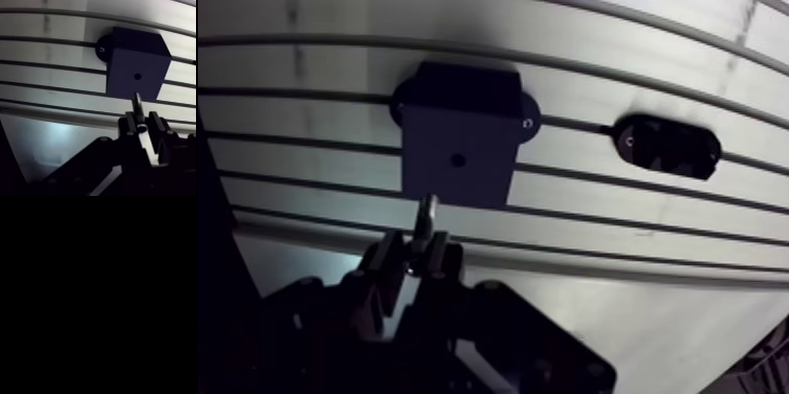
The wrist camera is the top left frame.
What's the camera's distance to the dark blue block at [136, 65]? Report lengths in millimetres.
~247 millimetres
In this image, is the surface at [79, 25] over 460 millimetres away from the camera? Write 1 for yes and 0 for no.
0
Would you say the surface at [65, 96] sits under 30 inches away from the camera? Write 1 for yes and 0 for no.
1
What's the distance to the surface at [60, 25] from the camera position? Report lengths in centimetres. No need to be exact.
~29 centimetres
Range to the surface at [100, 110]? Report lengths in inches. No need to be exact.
~16 inches
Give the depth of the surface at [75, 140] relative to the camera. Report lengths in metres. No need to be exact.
~0.46 metres
